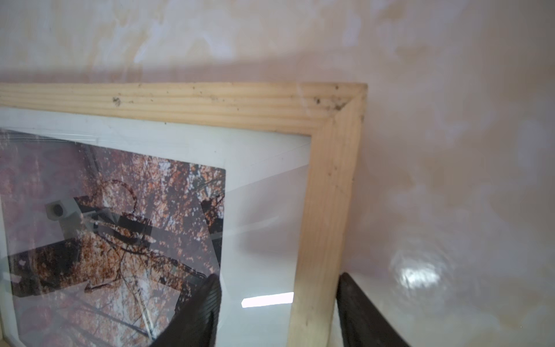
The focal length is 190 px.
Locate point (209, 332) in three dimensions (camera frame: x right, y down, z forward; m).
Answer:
(-0.028, 0.062, 0.081)

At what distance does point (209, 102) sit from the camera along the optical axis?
0.099m

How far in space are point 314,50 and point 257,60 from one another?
31 millimetres

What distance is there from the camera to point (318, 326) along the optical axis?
0.090 metres

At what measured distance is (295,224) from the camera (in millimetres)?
108

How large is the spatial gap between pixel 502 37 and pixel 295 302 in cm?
13.3

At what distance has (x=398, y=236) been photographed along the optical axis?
0.092m

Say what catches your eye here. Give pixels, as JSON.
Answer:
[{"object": "clear reflective pane", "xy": [264, 240]}]

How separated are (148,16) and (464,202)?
0.207 meters

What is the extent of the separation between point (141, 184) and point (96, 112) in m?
0.053

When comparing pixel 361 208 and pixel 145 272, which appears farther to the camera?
pixel 145 272

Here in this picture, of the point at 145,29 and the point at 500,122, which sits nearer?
the point at 500,122

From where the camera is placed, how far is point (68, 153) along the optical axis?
0.555ft

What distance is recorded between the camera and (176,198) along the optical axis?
0.448 ft

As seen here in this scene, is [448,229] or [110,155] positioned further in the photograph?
[110,155]

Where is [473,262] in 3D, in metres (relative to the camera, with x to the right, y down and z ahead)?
(0.085, 0.036, 0.083)

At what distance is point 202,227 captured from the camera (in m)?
0.132

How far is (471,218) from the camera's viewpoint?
0.082m
